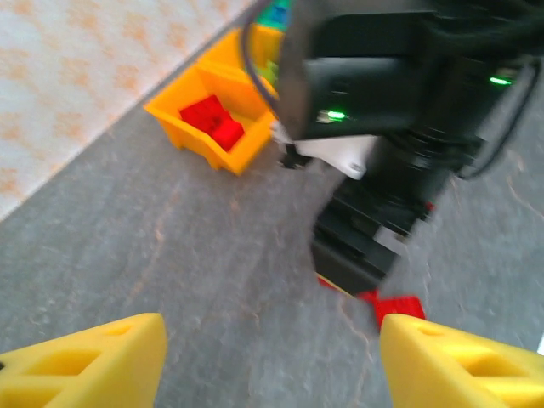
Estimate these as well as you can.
(1) How far from the camera would you say the surface at (198, 22) is in cm? Format: JSON
Solution: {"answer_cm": 72.1}
(2) Is the surface at (301, 186) more in the foreground than the surface at (270, 37)? Format: JSON
Solution: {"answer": true}
(3) From this vantage point, how far off is the surface at (269, 117) in cm? Format: JSON
Solution: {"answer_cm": 48.0}
